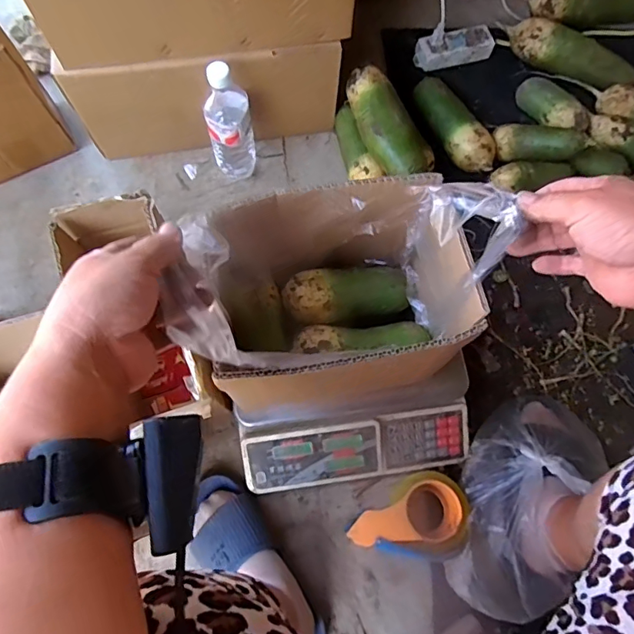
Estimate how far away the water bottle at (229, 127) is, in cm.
74.7
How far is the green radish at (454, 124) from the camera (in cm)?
83.1
